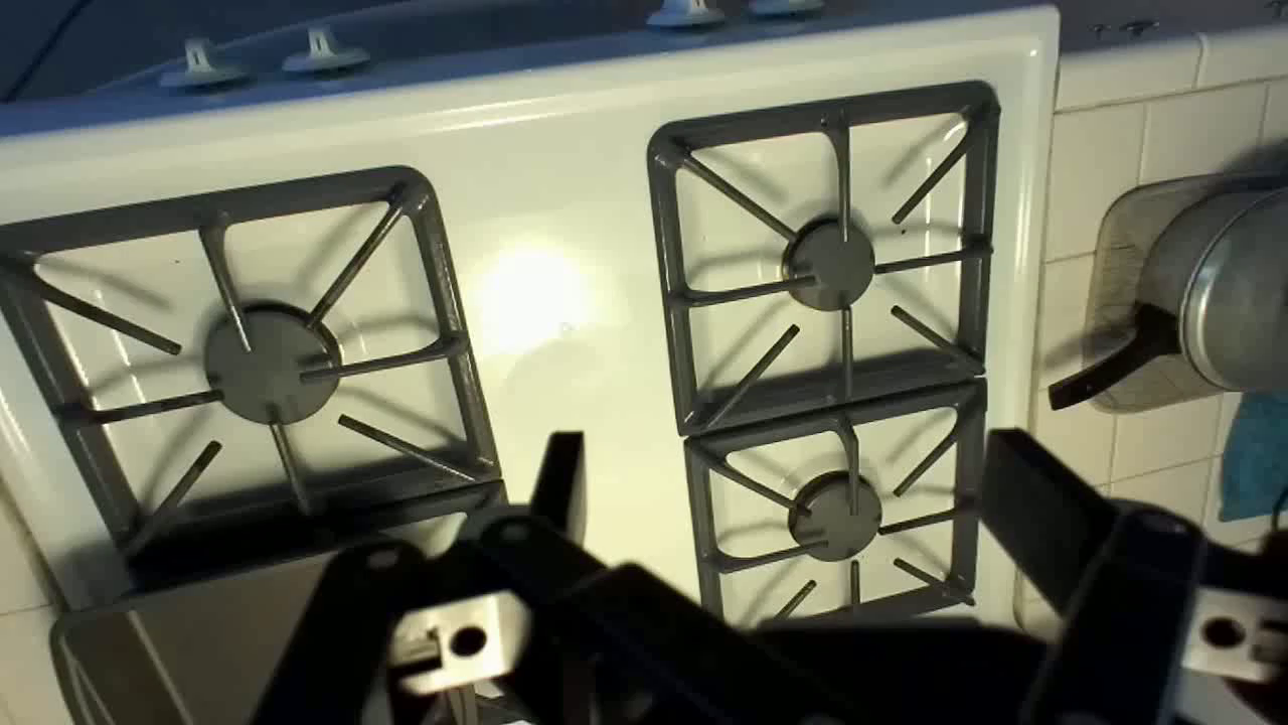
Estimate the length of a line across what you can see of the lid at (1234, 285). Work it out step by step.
Physical span ≈ 13.3 cm
Edges: (1234, 220), (1234, 389)
Apparent span = 389 - 220 = 169 px
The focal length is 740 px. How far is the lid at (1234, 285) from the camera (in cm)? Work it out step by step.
Depth = focal length * physical span / apparent span = 740 * 13.3 / 169 = 58.2 cm
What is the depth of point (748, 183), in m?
0.54
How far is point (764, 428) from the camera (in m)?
0.59
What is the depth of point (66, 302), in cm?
46.1
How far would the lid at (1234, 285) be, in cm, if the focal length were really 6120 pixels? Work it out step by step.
Depth = focal length * physical span / apparent span = 6120 * 13.3 / 169 = 481.6 cm
